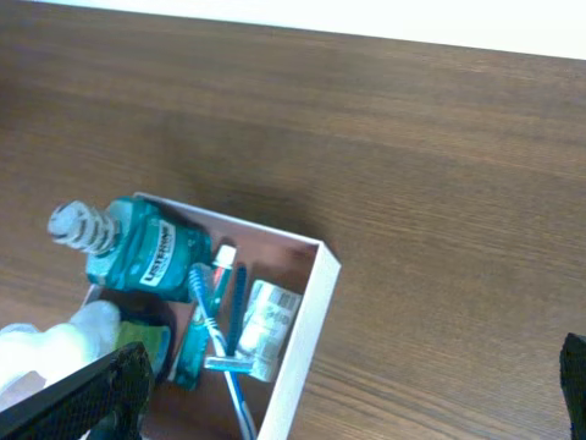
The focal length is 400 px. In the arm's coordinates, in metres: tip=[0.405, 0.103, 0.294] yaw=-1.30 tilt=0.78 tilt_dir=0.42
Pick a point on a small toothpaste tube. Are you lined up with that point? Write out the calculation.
Small toothpaste tube: pixel (275, 303)
Where the gripper would land, going straight down: (387, 361)
Offset right in the image ≈ -0.104 m
Offset up in the image ≈ 0.053 m
Image right, in the arm's axes = (cos(yaw), sin(yaw)) = (cos(-1.30), sin(-1.30)) = (0.267, -0.964)
Image up, in the arm's axes = (-sin(yaw), cos(yaw)) = (0.964, 0.267)
Move = offset right × image right + offset up × image up = -0.104 × (0.267, -0.964) + 0.053 × (0.964, 0.267) = (0.023, 0.114) m
Goal = tip + move = (0.405, 0.103) + (0.023, 0.114) = (0.428, 0.217) m
Distance to move = √(0.023² + 0.114²) = 0.116 m
Lined up (within 0.02 m)? 0.116 ≥ 0.02, so no
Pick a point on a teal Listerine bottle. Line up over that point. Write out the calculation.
Teal Listerine bottle: pixel (142, 248)
Where the gripper would land, going straight down: (387, 361)
Offset right in the image ≈ -0.193 m
Offset up in the image ≈ 0.087 m
Image right, in the arm's axes = (cos(yaw), sin(yaw)) = (cos(-1.30), sin(-1.30)) = (0.267, -0.964)
Image up, in the arm's axes = (-sin(yaw), cos(yaw)) = (0.964, 0.267)
Move = offset right × image right + offset up × image up = -0.193 × (0.267, -0.964) + 0.087 × (0.964, 0.267) = (0.032, 0.209) m
Goal = tip + move = (0.405, 0.103) + (0.032, 0.209) = (0.437, 0.312) m
Distance to move = √(0.032² + 0.209²) = 0.211 m
Lined up to begin with (within 0.02 m)? 0.211 ≥ 0.02, so no
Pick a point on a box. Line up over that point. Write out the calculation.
Box: pixel (288, 258)
Where the gripper would land, going straight down: (387, 361)
Offset right in the image ≈ -0.101 m
Offset up in the image ≈ 0.104 m
Image right, in the arm's axes = (cos(yaw), sin(yaw)) = (cos(-1.30), sin(-1.30)) = (0.267, -0.964)
Image up, in the arm's axes = (-sin(yaw), cos(yaw)) = (0.964, 0.267)
Move = offset right × image right + offset up × image up = -0.101 × (0.267, -0.964) + 0.104 × (0.964, 0.267) = (0.073, 0.125) m
Goal = tip + move = (0.405, 0.103) + (0.073, 0.125) = (0.478, 0.228) m
Distance to move = √(0.073² + 0.125²) = 0.145 m
Lined up to begin with (within 0.02 m)? 0.145 ≥ 0.02, so no
